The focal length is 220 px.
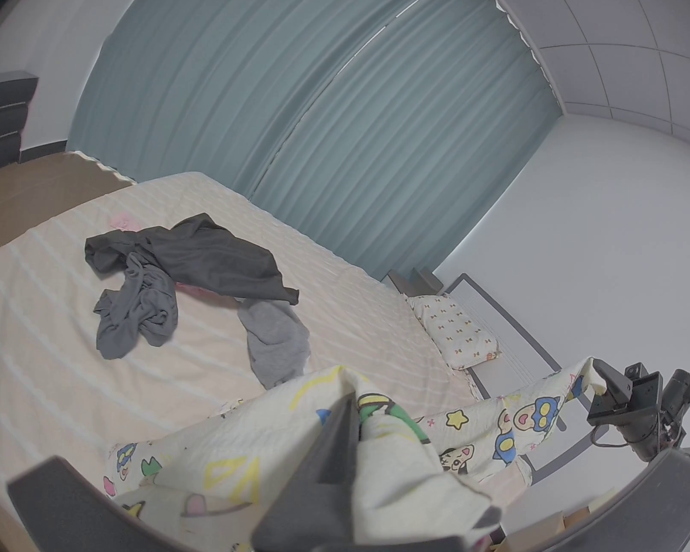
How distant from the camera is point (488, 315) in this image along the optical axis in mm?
1336

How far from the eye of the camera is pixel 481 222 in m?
1.776

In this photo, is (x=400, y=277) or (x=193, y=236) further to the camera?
(x=400, y=277)

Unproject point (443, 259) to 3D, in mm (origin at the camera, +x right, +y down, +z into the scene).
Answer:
(928, -164, 1972)

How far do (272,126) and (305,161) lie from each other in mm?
309

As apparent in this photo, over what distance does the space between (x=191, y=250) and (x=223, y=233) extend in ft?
0.407

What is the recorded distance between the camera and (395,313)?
1256 millimetres

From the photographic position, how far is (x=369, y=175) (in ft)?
4.926

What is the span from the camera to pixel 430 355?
1.062 m

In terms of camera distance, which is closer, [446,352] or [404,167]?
[446,352]

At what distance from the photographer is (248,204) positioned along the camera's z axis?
114.2 cm

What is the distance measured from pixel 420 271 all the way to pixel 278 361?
181.9cm

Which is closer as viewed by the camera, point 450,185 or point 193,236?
point 193,236

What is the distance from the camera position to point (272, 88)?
1.091m

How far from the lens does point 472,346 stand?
1150mm

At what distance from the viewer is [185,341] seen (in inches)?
15.00

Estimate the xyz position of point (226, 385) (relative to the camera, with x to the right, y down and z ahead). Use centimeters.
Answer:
(-22.9, 20.7, 36.9)

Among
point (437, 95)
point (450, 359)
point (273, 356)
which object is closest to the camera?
point (273, 356)

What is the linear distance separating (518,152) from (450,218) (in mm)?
925

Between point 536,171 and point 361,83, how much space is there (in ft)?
5.362

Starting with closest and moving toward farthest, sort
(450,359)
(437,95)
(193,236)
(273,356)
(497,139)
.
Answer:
1. (273,356)
2. (193,236)
3. (450,359)
4. (437,95)
5. (497,139)

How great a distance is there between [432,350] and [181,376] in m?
1.158

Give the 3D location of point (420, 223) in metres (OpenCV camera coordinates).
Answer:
(0.631, -0.448, 1.769)
